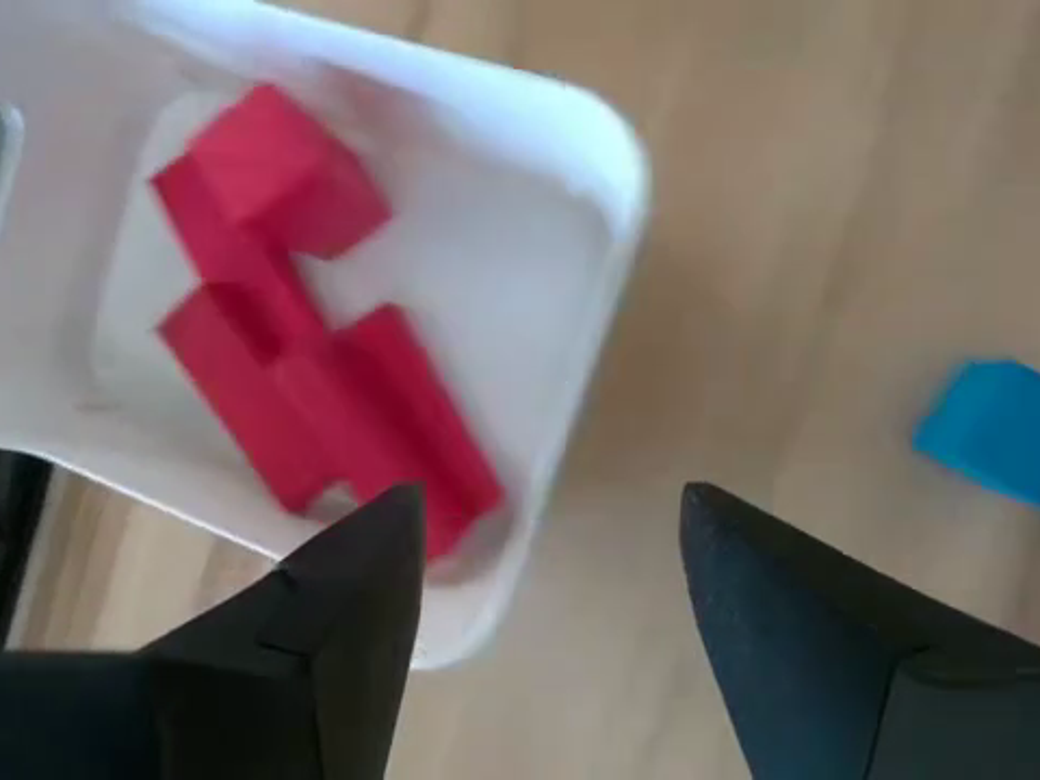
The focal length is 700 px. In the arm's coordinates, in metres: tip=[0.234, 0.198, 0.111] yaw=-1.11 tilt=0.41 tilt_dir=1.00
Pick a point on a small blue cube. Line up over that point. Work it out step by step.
Small blue cube: pixel (1012, 430)
Where the gripper would land: (616, 454)
Error right in the picture ≈ 0.106 m
Error up in the picture ≈ 0.010 m
Picture right, in the arm's axes = (cos(yaw), sin(yaw)) = (cos(-1.11), sin(-1.11)) = (0.445, -0.896)
Picture up, in the arm's axes = (-sin(yaw), cos(yaw)) = (0.896, 0.445)
Move = error right · picture right + error up · picture up = 0.106 · (0.445, -0.896) + 0.010 · (0.896, 0.445) = (0.056, -0.091) m
New position = tip + move = (0.234, 0.198) + (0.056, -0.091) = (0.290, 0.107) m
Length of the move = √(0.056² + (-0.091)²) = 0.107 m
Already lined up (within 0.02 m)? 0.107 ≥ 0.02, so no
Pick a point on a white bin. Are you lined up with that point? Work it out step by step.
White bin: pixel (11, 360)
Where the gripper would land: (616, 454)
Error right in the picture ≈ -0.200 m
Error up in the picture ≈ 0.033 m
Picture right, in the arm's axes = (cos(yaw), sin(yaw)) = (cos(-1.11), sin(-1.11)) = (0.445, -0.896)
Picture up, in the arm's axes = (-sin(yaw), cos(yaw)) = (0.896, 0.445)
Move = error right · picture right + error up · picture up = -0.200 · (0.445, -0.896) + 0.033 · (0.896, 0.445) = (-0.059, 0.194) m
New position = tip + move = (0.234, 0.198) + (-0.059, 0.194) = (0.175, 0.392) m
Length of the move = √((-0.059)² + 0.194²) = 0.203 m
Lined up (within 0.02 m)? 0.203 ≥ 0.02, so no
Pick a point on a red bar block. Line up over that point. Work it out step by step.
Red bar block: pixel (224, 345)
Where the gripper would land: (616, 454)
Error right in the picture ≈ -0.121 m
Error up in the picture ≈ 0.037 m
Picture right, in the arm's axes = (cos(yaw), sin(yaw)) = (cos(-1.11), sin(-1.11)) = (0.445, -0.896)
Picture up, in the arm's axes = (-sin(yaw), cos(yaw)) = (0.896, 0.445)
Move = error right · picture right + error up · picture up = -0.121 · (0.445, -0.896) + 0.037 · (0.896, 0.445) = (-0.021, 0.125) m
New position = tip + move = (0.234, 0.198) + (-0.021, 0.125) = (0.213, 0.323) m
Length of the move = √((-0.021)² + 0.125²) = 0.127 m
Already lined up (within 0.02 m)? 0.127 ≥ 0.02, so no
